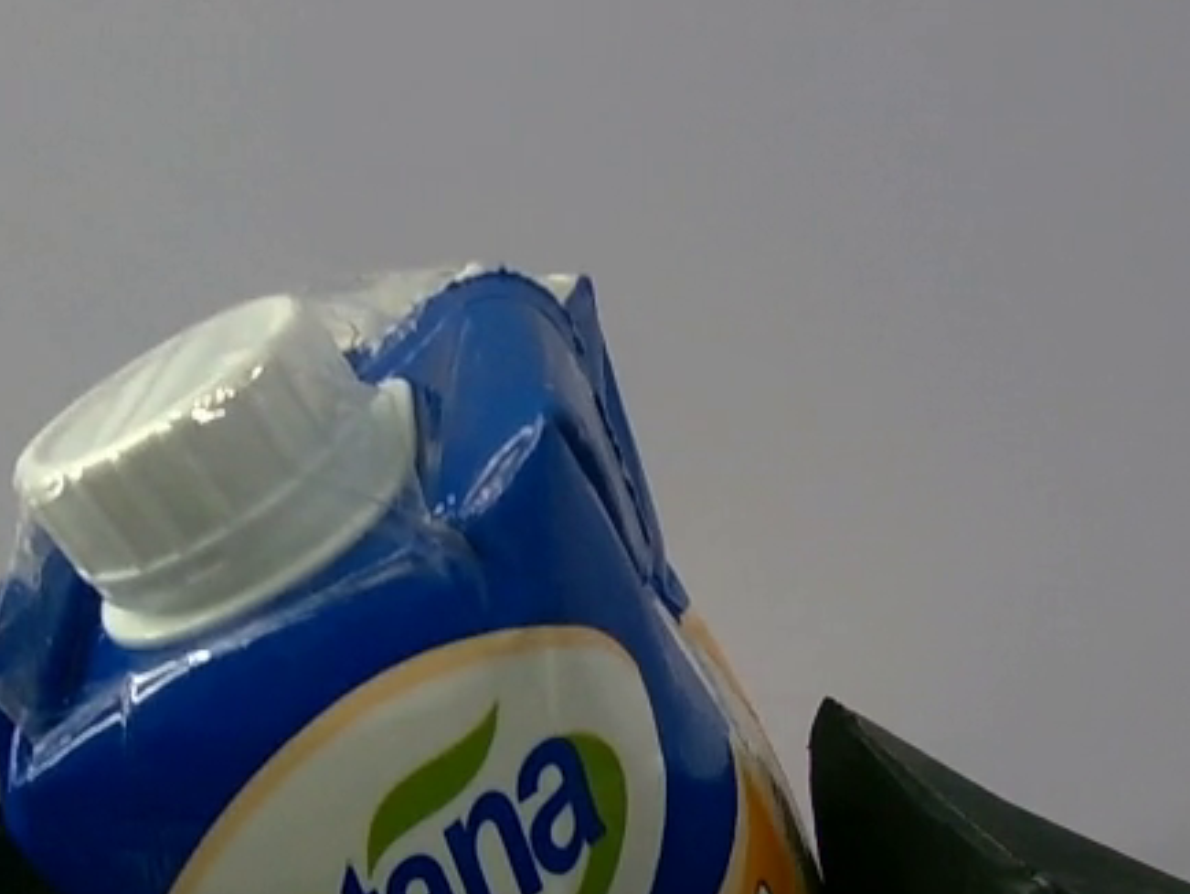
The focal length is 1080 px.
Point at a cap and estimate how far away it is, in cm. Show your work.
Pixel: (209, 475)
Opposite edges: (74, 564), (358, 380)
Span in the image = √((358 - 74)² + (564 - 380)²) = 338 px
True span ≈ 2.7 cm
Distance = focal length · true span / span in the image = 1080 · 2.7 / 338 = 8.6 cm
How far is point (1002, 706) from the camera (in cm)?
33.5
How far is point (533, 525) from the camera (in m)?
0.081
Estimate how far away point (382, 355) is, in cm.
9.5
